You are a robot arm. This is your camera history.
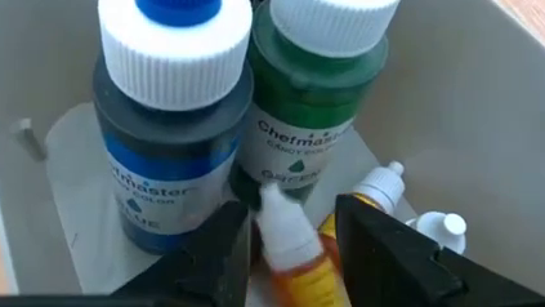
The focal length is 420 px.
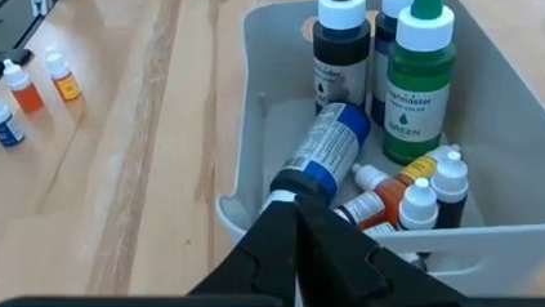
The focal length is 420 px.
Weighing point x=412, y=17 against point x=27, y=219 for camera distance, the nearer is point x=412, y=17.
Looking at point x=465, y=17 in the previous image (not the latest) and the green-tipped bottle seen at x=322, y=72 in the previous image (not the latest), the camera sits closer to the green-tipped bottle seen at x=322, y=72 in the previous image (not the latest).
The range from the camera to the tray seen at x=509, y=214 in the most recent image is 21.1 cm.
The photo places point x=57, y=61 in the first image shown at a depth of 14.9 cm.
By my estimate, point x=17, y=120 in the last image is 35.9 cm from the camera.
